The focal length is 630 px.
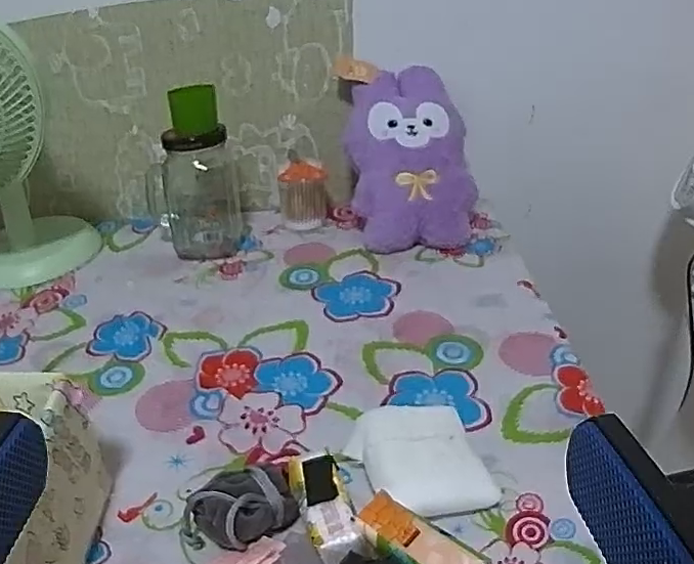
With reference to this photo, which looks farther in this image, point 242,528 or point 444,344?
point 444,344

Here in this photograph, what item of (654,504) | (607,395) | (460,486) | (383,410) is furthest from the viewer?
(607,395)

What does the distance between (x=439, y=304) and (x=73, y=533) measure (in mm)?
377

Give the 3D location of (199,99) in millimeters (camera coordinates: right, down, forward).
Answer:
(-151, -186, 614)

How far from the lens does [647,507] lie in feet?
0.283

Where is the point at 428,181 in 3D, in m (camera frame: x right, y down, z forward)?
(0.086, -0.105, 0.655)

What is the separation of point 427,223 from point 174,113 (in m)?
0.290

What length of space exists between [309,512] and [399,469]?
73 mm

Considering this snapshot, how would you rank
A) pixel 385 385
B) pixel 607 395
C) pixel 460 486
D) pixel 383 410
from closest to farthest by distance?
pixel 460 486, pixel 383 410, pixel 385 385, pixel 607 395

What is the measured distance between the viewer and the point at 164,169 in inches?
25.58

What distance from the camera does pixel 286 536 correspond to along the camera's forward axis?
0.332 m

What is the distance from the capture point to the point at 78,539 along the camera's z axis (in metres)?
0.314

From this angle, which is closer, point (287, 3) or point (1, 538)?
point (1, 538)

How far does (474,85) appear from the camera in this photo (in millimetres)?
741

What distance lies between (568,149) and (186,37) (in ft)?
1.666

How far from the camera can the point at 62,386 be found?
0.328 m

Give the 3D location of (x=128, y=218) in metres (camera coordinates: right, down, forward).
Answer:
(-0.291, -0.083, 0.802)

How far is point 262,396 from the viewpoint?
1.544 ft

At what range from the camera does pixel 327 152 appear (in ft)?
2.547

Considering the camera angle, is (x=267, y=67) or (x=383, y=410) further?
(x=267, y=67)

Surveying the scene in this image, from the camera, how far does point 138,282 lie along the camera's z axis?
0.639 meters

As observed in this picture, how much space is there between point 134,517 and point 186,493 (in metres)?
0.038

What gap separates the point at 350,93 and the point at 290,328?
332mm
